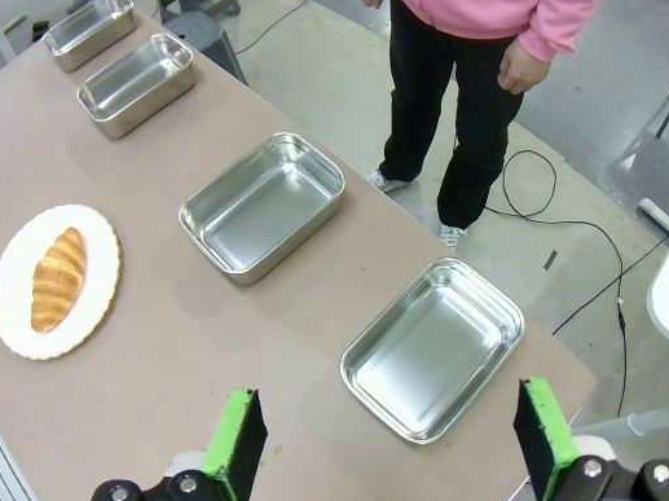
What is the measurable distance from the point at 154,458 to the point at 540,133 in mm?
1868

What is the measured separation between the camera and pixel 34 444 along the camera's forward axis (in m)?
0.469

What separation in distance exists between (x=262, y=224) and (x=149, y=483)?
344mm

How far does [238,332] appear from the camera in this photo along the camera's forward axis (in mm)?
530

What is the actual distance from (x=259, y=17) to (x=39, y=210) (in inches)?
77.38

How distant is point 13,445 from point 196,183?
0.439 metres

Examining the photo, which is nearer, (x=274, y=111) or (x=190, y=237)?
(x=190, y=237)

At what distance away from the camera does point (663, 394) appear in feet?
4.231

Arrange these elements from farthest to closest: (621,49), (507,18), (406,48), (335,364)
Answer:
(621,49) > (406,48) > (507,18) > (335,364)

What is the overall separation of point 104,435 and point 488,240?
1401 mm

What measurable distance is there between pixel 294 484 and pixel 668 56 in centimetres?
294.6

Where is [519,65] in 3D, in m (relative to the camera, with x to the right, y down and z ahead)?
(0.333, -0.343, 0.765)

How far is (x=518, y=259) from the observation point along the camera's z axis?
1.548 m

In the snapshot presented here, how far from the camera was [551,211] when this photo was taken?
1631mm

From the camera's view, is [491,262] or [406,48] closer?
[406,48]

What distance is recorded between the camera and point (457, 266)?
50.2cm

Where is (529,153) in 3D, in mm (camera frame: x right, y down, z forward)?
(786, -400, 1755)

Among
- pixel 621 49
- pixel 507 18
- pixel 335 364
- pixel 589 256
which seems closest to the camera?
pixel 335 364

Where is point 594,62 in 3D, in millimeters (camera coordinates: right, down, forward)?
(1333, -995, 2034)

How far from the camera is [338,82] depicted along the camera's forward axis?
6.462 feet

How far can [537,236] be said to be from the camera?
1.587 m

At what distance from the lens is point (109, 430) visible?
47.9cm

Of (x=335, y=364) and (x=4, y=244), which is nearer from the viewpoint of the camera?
(x=335, y=364)
